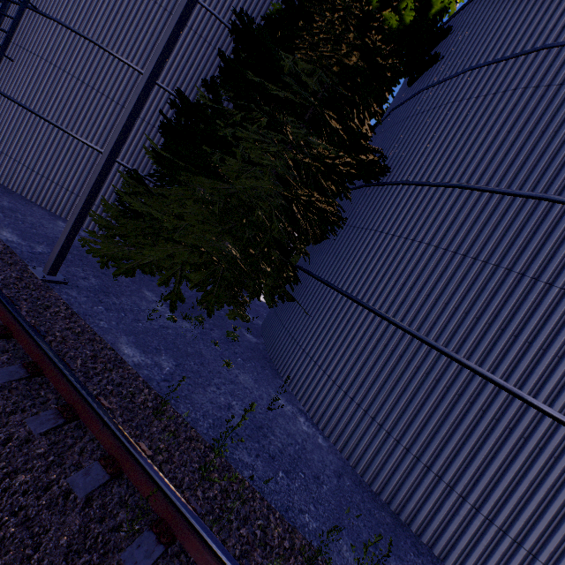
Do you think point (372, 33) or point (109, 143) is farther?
point (372, 33)

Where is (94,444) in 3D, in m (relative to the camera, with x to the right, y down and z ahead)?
(-1.91, 1.65, 2.88)

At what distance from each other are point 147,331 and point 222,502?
3.88m

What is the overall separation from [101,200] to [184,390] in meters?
8.27

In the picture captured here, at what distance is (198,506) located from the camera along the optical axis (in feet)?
9.34

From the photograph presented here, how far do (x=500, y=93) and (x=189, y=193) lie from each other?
747 cm

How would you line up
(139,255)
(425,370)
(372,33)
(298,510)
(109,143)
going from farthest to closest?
(139,255) > (372,33) > (109,143) > (425,370) > (298,510)

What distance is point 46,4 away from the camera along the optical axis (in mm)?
9852

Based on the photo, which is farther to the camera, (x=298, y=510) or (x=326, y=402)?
(x=326, y=402)

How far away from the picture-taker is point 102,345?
15.1ft

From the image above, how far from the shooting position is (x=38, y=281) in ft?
17.5

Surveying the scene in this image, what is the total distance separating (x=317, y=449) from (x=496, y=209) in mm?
5575

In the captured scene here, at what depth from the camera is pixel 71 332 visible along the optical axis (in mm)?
4383

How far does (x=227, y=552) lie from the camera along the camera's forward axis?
2.39 m

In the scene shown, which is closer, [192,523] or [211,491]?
[192,523]

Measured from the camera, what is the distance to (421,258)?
5863 mm

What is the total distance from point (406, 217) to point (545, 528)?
221 inches

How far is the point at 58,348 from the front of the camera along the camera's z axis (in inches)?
151

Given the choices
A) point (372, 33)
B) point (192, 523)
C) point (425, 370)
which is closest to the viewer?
point (192, 523)

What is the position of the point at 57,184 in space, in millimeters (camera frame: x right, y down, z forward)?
(-8077, -3539, 10156)

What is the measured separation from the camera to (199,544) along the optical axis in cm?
244

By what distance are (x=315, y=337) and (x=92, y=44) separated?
40.4ft

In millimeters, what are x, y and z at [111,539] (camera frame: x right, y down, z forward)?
(-1353, 2039, 2238)
